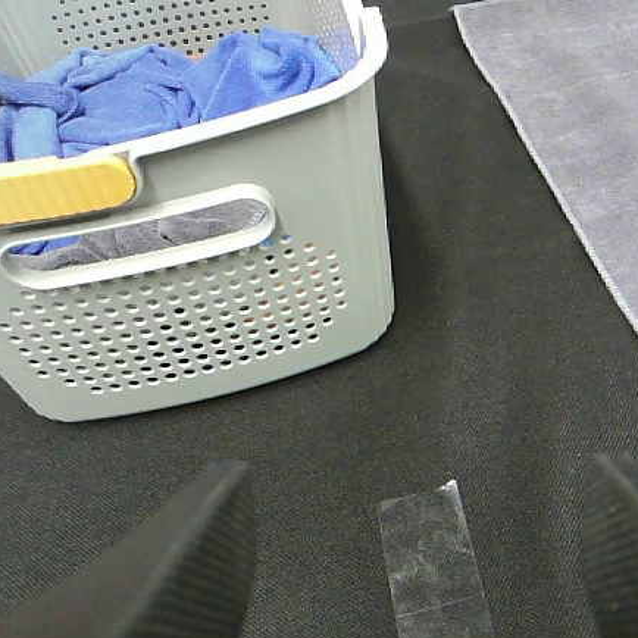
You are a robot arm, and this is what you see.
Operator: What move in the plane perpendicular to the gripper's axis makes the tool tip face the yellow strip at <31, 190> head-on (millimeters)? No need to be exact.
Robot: left: 150 mm / up: 18 mm
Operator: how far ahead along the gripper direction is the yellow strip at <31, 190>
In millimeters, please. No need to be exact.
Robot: roughly 190 mm
